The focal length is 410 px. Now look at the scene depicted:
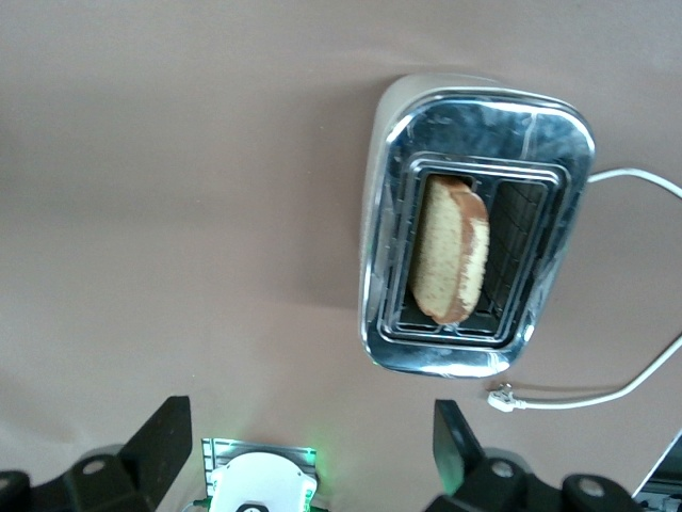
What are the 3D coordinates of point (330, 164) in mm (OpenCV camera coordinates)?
(-15, -106, 472)

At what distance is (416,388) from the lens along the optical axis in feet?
2.066

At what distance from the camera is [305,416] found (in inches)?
26.17

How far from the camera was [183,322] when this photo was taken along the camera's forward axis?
583 millimetres

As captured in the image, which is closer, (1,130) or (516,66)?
(516,66)

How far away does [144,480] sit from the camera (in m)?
0.115

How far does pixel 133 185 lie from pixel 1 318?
314 mm

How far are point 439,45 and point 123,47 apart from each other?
32.5 cm

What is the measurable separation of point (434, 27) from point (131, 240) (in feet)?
1.419

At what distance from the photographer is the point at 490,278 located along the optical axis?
0.390 metres

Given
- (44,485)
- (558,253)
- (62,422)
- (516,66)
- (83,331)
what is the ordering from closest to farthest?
(44,485) → (558,253) → (516,66) → (83,331) → (62,422)

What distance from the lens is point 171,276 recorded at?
548 millimetres

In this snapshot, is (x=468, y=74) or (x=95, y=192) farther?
(x=95, y=192)

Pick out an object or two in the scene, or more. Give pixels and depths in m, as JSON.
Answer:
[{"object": "bread", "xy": [448, 262], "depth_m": 0.293}, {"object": "toaster", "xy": [388, 213], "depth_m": 0.309}]

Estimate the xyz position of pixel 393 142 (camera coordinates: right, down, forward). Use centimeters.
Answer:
(3.4, -7.9, 28.3)

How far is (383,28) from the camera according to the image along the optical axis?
0.408m

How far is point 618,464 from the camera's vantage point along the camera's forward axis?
0.695 m

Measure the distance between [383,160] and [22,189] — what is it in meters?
0.466
